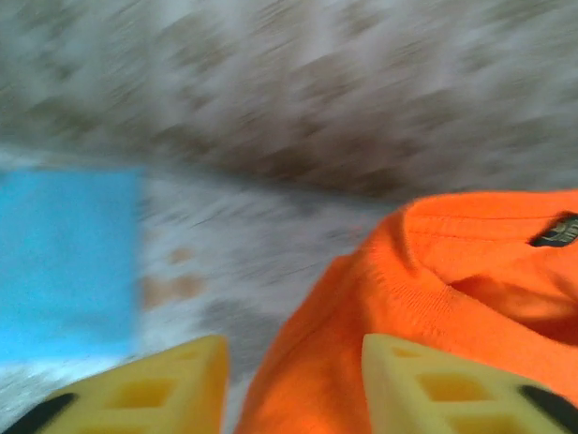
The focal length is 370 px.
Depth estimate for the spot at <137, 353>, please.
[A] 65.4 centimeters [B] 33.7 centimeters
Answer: [B]
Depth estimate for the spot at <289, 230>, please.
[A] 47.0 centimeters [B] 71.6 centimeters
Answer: [A]
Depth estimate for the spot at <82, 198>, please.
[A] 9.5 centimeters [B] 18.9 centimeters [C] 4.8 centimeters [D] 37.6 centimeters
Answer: [D]
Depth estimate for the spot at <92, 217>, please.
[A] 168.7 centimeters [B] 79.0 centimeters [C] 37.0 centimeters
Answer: [C]
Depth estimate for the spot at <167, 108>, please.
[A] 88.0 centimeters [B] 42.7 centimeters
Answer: [B]
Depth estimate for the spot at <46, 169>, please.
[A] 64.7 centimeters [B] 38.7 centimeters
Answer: [B]
